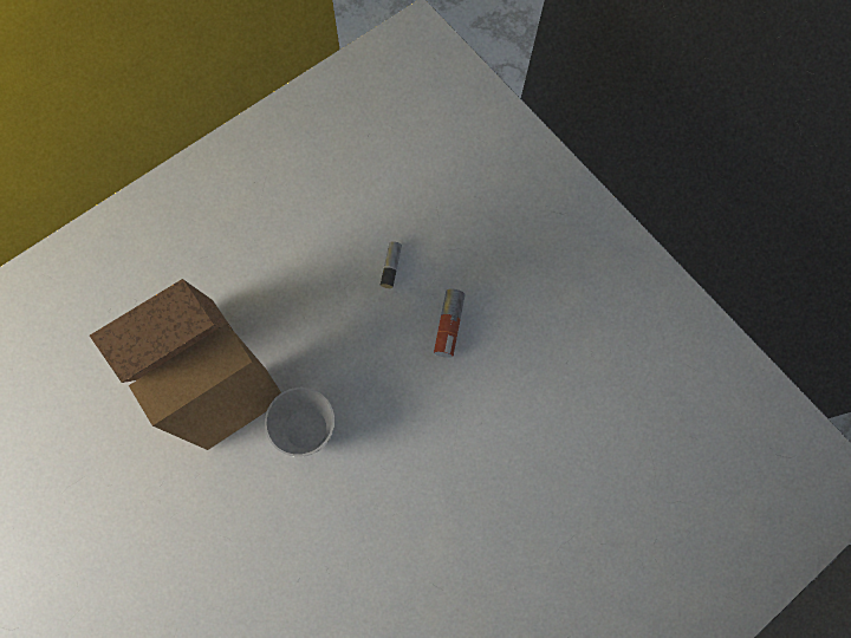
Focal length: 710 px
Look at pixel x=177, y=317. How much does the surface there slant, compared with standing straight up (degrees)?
Around 72°

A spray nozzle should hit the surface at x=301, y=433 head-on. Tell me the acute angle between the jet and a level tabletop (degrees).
Around 90°

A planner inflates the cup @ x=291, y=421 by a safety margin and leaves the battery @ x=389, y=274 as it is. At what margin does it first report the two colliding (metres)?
Around 0.140 m

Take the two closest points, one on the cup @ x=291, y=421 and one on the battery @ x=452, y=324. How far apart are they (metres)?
Around 0.121 m

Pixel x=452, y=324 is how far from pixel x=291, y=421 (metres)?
Around 0.192 m

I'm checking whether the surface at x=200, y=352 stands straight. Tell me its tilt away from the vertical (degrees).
Around 90°

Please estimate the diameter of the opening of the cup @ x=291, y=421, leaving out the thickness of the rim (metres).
Around 0.062 m

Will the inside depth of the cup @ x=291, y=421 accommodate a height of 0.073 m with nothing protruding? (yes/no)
No

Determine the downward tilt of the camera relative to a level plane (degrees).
Around 73°

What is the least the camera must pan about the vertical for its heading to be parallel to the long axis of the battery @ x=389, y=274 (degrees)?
Around 8°

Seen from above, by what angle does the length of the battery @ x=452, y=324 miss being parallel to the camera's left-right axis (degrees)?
Around 79°

